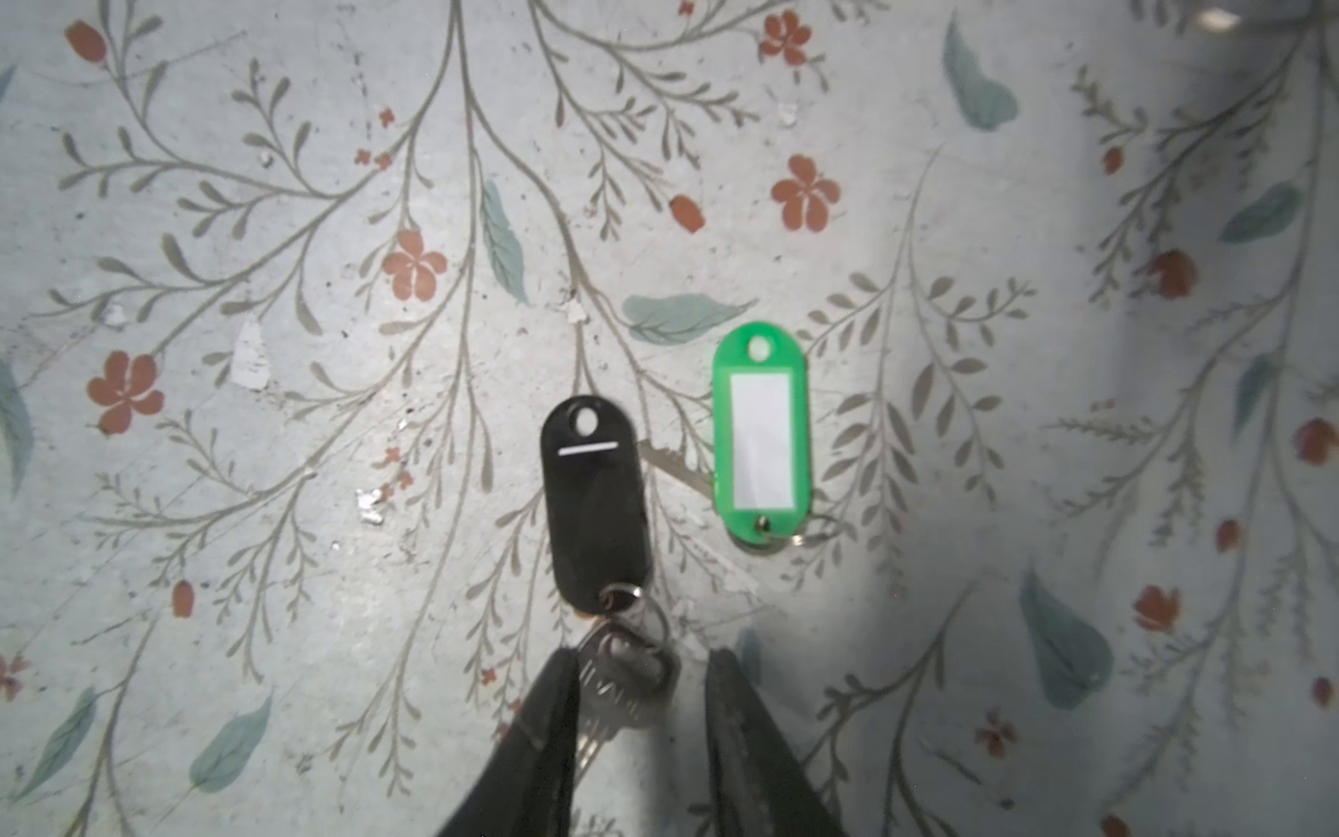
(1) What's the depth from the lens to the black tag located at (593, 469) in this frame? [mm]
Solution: 111 mm
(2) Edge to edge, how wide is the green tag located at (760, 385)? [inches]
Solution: 0.9 in
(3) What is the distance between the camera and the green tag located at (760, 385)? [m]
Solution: 0.112 m
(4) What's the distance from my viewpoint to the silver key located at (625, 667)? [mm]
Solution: 114 mm
